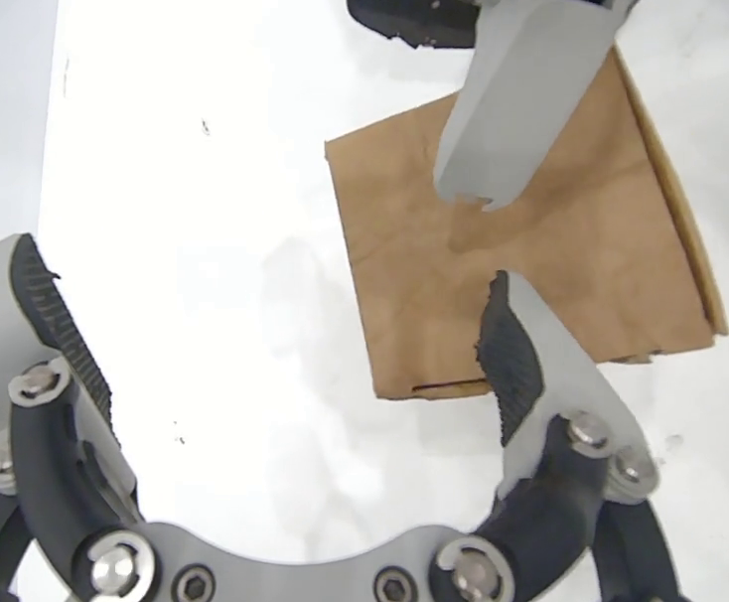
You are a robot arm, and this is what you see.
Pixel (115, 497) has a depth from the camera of 7.4 cm.
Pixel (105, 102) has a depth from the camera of 29.1 cm.
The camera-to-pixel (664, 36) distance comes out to 19.1 cm.
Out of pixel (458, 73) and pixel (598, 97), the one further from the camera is pixel (458, 73).
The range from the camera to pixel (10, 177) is 132.4 cm.
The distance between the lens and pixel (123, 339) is 27.0 cm.
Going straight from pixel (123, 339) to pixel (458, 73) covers 23.3 cm.
